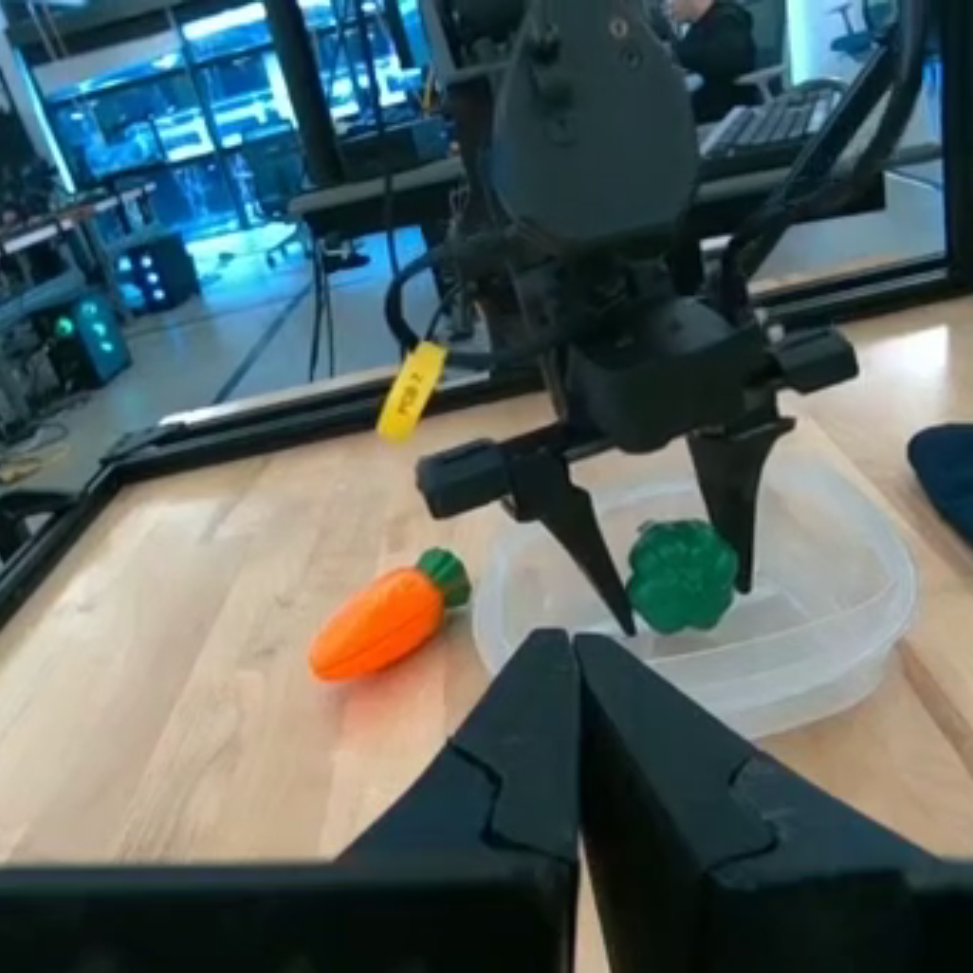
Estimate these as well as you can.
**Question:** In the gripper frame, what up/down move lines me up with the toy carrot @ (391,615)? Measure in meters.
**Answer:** 0.139m down

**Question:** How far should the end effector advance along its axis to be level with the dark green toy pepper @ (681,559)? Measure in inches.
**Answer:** 10.3in

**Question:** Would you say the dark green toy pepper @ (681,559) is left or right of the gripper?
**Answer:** Right

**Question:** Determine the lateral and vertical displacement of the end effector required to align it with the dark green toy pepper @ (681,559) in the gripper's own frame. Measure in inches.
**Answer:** 2.6in right, 3.6in down

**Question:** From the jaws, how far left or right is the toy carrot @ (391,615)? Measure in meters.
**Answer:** 0.062m left

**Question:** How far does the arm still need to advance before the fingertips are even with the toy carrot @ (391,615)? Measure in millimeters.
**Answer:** 306mm

